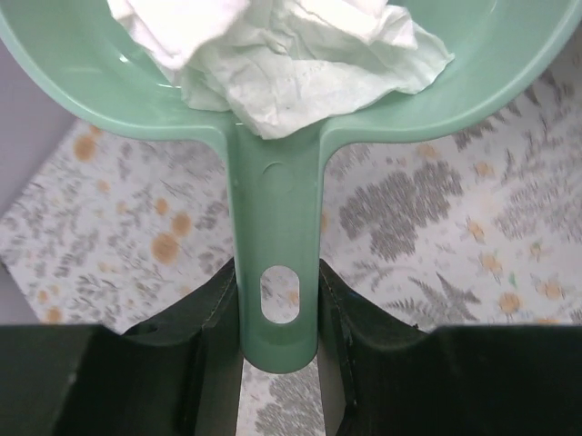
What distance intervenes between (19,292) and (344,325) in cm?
66.0

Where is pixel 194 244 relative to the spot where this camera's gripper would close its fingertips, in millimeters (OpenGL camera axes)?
(-114, -12, -309)

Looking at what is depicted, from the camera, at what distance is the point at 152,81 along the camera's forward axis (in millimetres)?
117

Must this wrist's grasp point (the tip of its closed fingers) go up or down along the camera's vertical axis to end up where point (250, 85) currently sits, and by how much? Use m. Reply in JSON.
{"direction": "up", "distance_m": 0.055}

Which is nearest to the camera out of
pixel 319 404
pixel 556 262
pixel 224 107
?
pixel 224 107

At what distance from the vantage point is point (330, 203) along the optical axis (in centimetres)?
40.5

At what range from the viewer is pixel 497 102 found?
0.085 meters

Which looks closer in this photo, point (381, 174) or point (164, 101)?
point (164, 101)

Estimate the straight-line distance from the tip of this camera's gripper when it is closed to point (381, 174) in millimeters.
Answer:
271

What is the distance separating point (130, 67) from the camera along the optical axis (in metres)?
0.116

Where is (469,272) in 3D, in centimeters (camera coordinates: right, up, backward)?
(18.8, -5.1, -35.9)

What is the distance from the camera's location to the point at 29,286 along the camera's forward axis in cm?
54.7

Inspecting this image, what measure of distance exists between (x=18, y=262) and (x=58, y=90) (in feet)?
1.963

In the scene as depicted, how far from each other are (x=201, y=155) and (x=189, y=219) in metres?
0.083

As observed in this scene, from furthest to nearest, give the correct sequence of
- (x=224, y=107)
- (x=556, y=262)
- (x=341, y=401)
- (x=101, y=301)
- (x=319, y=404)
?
(x=101, y=301) → (x=319, y=404) → (x=556, y=262) → (x=224, y=107) → (x=341, y=401)

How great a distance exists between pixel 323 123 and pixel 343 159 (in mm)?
311

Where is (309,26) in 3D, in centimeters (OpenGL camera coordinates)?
(0.7, 5.4, -9.9)

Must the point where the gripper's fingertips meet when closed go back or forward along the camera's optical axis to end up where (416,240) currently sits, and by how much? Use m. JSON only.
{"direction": "forward", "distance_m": 0.226}

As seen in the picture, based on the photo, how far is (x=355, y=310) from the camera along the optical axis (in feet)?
0.292

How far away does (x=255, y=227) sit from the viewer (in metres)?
0.110

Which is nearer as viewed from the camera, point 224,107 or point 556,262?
point 224,107

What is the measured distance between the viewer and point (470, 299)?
0.358 m

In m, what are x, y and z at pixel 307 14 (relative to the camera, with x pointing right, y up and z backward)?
(0.007, 0.058, -0.098)

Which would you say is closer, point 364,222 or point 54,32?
point 54,32

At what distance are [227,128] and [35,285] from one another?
1.958ft

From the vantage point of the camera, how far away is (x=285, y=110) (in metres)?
0.098

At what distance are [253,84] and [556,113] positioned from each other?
0.369 m
